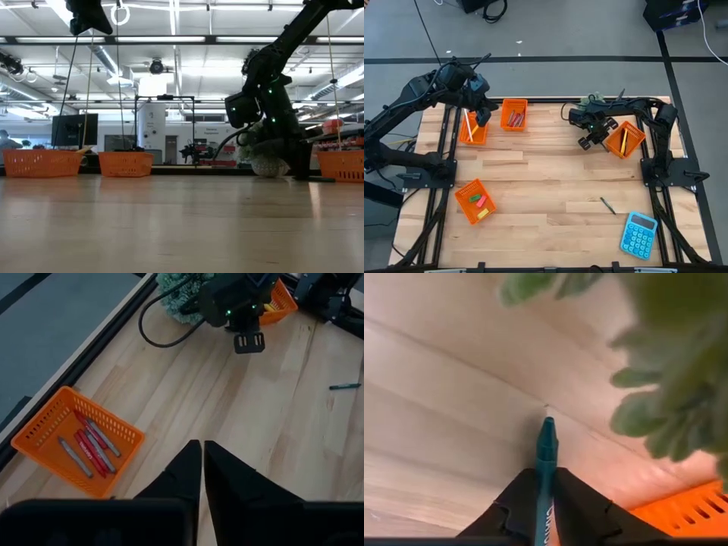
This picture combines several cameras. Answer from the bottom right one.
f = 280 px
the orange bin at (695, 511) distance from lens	0.123 m
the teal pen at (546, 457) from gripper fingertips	0.016 m
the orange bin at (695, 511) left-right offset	Right by 0.067 m
